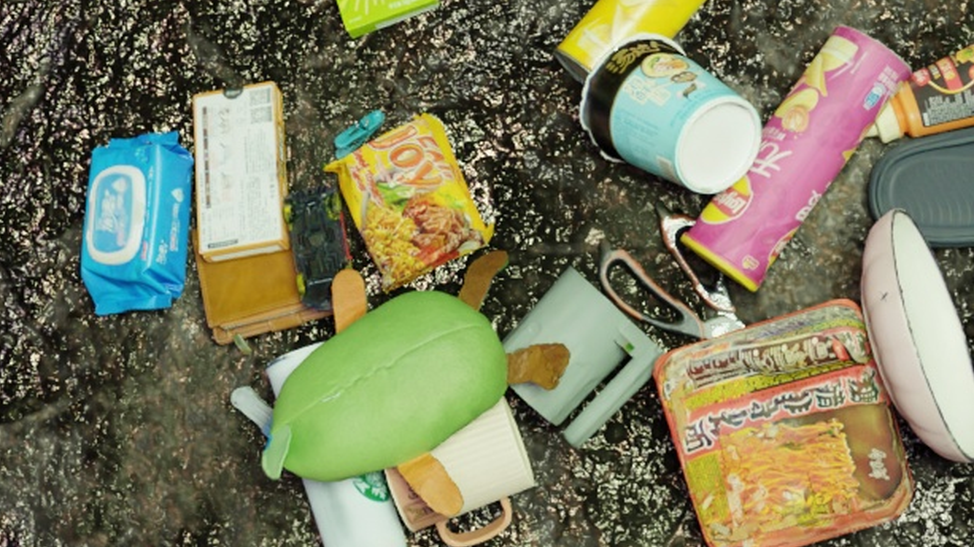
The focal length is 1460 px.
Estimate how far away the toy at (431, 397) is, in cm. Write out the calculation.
Edge pixels: (283, 384), (558, 384)
True size across the view: about 21.3 cm
Size in the image = 558 - 283 = 275 px
Depth = focal length * true size / size in the image = 1460 * 21.3 / 275 = 113.1 cm
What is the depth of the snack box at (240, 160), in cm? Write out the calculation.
Edge pixels: (240, 90), (246, 256)
True size across the view: about 14.4 cm
Size in the image = sqrt((246 - 240)^2 + (256 - 90)^2) = 166 px
Depth = focal length * true size / size in the image = 1460 * 14.4 / 166 = 126.7 cm
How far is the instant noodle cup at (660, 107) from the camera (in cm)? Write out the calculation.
Edge pixels: (599, 64), (742, 176)
True size across the view: about 14.2 cm
Size in the image = sqrt((742 - 599)^2 + (176 - 64)^2) = 182 px
Depth = focal length * true size / size in the image = 1460 * 14.2 / 182 = 113.9 cm
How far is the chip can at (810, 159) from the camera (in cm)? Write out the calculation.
Edge pixels: (877, 40), (715, 268)
True size across the view: about 22.0 cm
Size in the image = sqrt((877 - 715)^2 + (268 - 40)^2) = 280 px
Depth = focal length * true size / size in the image = 1460 * 22.0 / 280 = 114.7 cm
